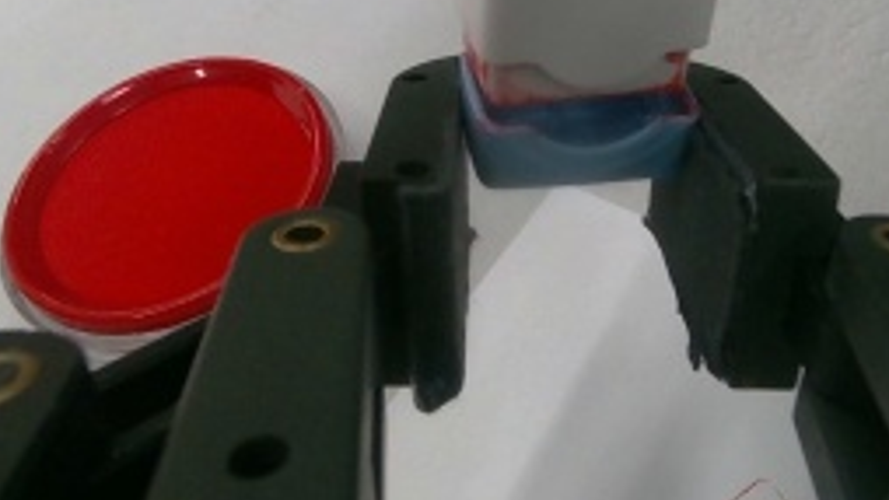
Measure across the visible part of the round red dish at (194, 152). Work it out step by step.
Actual size ~ 7.5 cm
Opposite edges: (39, 310), (285, 72)
Apparent size = sqrt((285 - 39)**2 + (310 - 72)**2) = 342 px
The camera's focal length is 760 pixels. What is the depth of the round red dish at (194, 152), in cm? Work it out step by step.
Distance = focal length * actual size / apparent size = 760 * 7.5 / 342 = 16.7 cm
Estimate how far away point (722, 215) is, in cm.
8.7
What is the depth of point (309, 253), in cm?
7.5
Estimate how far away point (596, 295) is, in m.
0.16
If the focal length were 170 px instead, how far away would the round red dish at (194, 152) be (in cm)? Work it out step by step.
Distance = focal length * actual size / apparent size = 170 * 7.5 / 342 = 3.7 cm
